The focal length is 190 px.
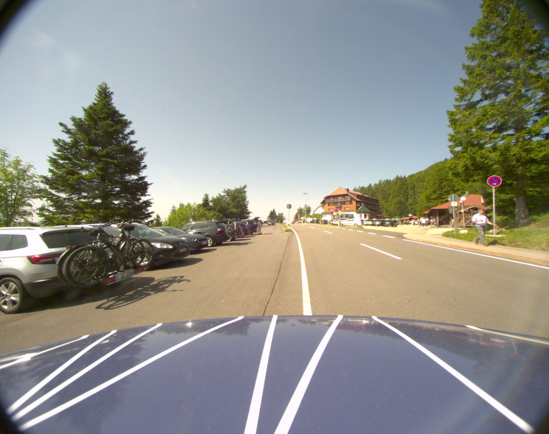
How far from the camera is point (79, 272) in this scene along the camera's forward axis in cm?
363

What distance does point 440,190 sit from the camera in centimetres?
6754

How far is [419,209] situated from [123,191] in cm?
8707

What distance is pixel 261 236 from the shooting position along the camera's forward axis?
1969 centimetres

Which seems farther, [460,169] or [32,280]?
[460,169]

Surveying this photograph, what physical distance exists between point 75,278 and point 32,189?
23.7 feet

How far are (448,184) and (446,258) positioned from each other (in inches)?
3225

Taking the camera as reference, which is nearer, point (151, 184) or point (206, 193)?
point (151, 184)

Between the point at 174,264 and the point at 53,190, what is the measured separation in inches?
474

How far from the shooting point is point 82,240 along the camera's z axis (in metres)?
3.75

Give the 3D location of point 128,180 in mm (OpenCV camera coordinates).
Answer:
(-11585, -3083, 15223)

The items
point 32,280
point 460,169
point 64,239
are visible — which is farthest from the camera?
point 460,169

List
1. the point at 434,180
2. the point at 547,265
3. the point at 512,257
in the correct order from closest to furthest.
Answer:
the point at 547,265
the point at 512,257
the point at 434,180

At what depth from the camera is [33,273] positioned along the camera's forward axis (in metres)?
3.48

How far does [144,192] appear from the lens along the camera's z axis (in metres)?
14.5

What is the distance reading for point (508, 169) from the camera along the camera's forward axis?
41.9ft

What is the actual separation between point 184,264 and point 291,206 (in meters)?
16.7

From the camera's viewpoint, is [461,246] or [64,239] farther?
[461,246]

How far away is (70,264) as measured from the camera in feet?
12.4

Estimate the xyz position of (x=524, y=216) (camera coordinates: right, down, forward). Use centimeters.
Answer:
(1762, -22, 1365)

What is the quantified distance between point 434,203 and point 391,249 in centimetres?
7613

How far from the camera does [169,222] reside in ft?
110

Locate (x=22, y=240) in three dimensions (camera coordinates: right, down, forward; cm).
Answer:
(-482, 40, 368)
